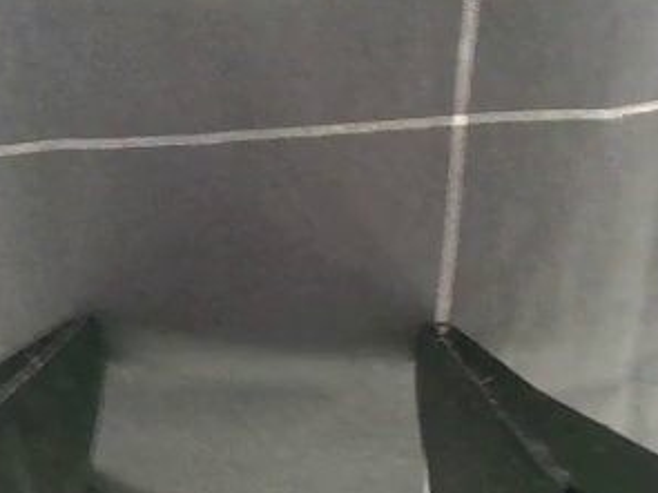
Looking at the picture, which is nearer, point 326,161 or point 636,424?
point 326,161

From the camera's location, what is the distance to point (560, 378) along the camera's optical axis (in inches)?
6.22

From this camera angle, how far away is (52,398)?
118mm

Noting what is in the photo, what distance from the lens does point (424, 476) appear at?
16.6 cm

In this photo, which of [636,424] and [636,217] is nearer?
[636,217]

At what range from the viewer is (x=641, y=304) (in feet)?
0.50

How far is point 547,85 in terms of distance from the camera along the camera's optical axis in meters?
0.13

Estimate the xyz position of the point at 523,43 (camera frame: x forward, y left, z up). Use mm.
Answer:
(123, -27, 28)

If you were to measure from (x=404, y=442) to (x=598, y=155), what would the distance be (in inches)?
2.47

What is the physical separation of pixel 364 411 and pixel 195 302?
0.04 metres

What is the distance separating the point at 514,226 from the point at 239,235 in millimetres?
43

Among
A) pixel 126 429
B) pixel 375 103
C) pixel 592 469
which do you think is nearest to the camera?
pixel 592 469

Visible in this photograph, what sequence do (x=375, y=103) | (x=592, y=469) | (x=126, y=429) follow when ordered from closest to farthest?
(x=592, y=469)
(x=375, y=103)
(x=126, y=429)

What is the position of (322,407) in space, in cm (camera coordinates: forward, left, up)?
(15.4, 0.1, -2.8)

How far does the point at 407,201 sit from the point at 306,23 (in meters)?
0.03

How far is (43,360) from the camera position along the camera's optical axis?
11.7cm

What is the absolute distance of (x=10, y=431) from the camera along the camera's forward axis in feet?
0.33

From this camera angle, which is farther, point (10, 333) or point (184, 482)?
point (184, 482)

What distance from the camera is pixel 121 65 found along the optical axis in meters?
0.12

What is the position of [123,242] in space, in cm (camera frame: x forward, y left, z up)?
(13.1, 3.1, 0.1)

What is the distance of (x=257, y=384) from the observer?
149 mm

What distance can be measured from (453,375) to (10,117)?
0.07 m

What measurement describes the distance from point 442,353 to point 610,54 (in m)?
0.05
